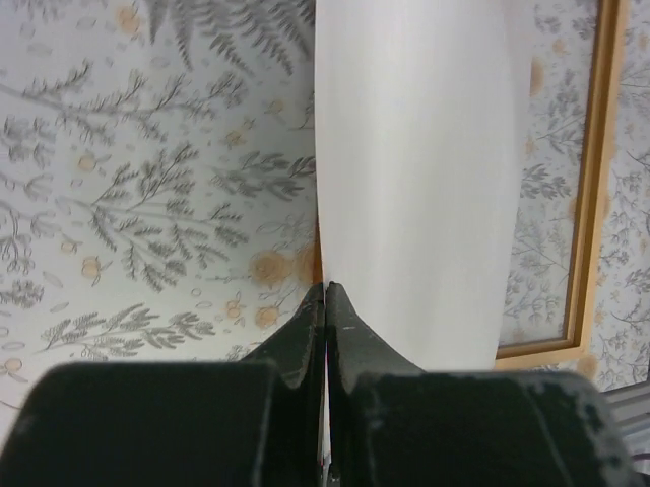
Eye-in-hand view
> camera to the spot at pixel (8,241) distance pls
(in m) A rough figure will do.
Estimated at 0.24 meters.
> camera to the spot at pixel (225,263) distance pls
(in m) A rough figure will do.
Estimated at 0.30 meters.
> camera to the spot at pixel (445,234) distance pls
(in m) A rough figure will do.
Estimated at 0.32 meters.
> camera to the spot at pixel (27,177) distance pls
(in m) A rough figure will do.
Estimated at 0.24 meters.
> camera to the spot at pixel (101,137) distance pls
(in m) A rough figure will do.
Estimated at 0.26 meters.
